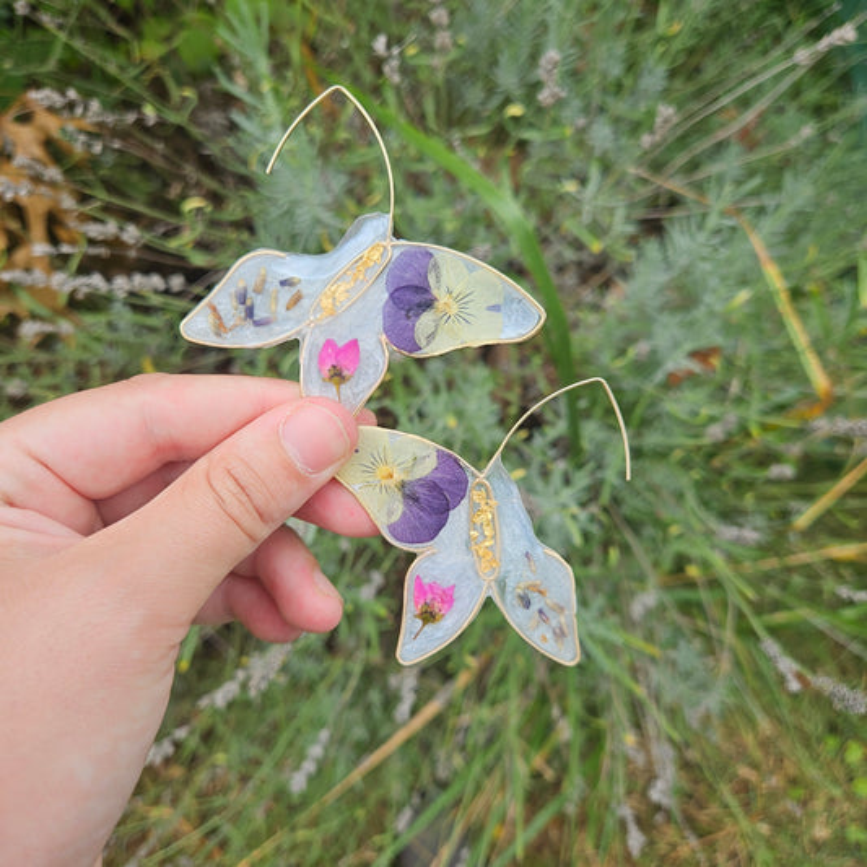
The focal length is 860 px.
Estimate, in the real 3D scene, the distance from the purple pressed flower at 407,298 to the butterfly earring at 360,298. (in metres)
0.009 m
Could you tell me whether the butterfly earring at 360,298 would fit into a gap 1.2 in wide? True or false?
false
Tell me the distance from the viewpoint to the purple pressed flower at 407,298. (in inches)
6.5 in
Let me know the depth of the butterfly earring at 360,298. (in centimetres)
16.7 cm
